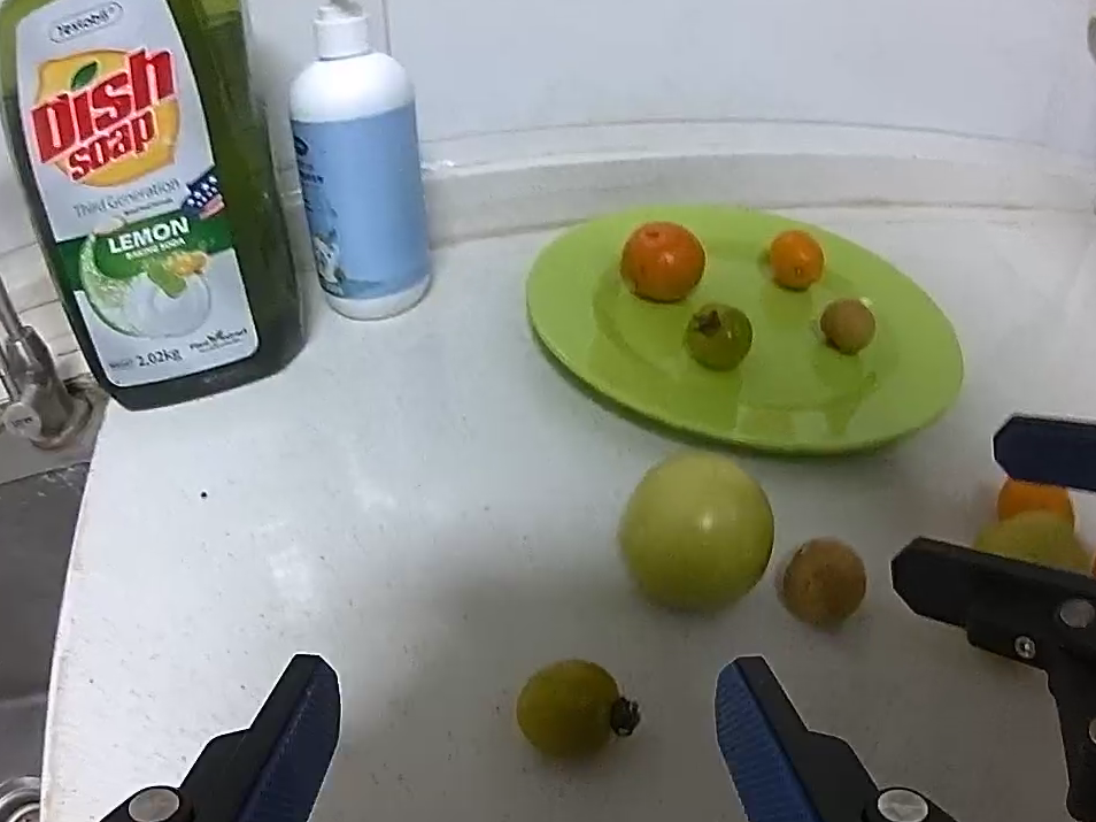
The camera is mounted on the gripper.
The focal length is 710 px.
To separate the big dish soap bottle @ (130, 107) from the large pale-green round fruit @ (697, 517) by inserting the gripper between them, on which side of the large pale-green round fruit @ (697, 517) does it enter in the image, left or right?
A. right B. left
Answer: B.
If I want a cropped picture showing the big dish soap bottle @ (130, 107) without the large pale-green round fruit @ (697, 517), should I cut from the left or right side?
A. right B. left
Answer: A.
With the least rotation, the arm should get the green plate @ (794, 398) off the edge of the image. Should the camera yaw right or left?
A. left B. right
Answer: A.
